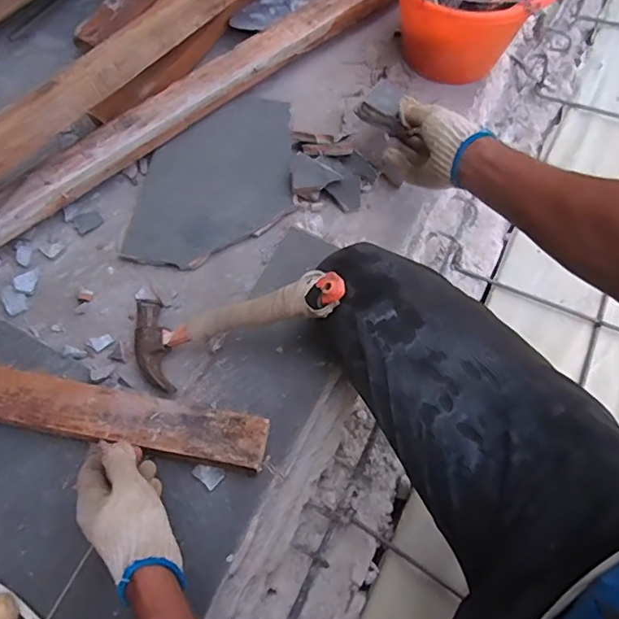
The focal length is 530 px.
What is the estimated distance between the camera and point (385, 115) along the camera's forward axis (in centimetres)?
68.2

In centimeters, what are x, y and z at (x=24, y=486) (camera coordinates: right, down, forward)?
(-32.7, 20.3, 60.4)

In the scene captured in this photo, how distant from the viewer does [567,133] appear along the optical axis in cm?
95.9

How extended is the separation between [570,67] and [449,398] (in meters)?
0.83

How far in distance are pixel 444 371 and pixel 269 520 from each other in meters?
0.28

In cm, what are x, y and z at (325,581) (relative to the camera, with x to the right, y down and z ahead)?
(2.1, 35.7, 70.1)

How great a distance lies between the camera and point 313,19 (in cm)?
81.0

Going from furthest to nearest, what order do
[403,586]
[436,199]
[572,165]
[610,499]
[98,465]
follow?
[572,165], [436,199], [403,586], [98,465], [610,499]

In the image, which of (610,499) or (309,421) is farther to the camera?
(309,421)

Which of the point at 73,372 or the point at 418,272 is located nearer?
the point at 418,272

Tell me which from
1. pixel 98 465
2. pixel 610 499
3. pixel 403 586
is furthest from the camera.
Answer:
pixel 403 586

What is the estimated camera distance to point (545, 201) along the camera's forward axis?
49.0cm

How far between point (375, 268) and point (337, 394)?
189 mm

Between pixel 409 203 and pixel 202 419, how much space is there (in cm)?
42.0

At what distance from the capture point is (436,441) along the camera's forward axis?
503mm

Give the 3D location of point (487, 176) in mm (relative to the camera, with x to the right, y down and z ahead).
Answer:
(183, -137, 549)

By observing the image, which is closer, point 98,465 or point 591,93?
point 98,465

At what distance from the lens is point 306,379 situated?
663 millimetres

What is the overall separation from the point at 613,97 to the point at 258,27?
25.53 inches

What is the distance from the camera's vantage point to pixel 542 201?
492 mm

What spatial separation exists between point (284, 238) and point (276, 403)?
0.23 m

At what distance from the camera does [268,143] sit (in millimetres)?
765

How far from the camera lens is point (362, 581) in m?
0.69
